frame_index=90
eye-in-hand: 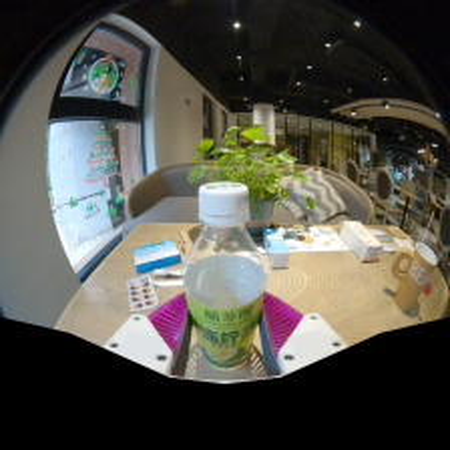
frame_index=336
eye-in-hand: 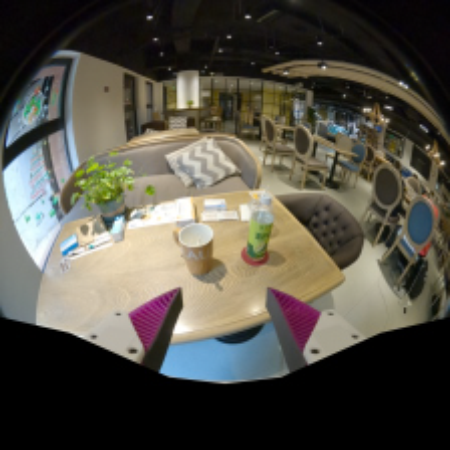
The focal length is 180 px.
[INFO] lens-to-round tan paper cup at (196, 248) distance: 16 in
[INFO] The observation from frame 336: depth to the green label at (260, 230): 18 in
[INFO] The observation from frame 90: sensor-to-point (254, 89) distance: 156 in
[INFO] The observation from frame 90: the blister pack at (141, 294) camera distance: 11 in
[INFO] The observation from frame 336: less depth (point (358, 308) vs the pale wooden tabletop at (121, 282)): The pale wooden tabletop at (121, 282)
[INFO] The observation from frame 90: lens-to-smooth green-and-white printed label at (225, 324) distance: 4 in
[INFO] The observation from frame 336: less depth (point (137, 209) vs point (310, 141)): Point (137, 209)
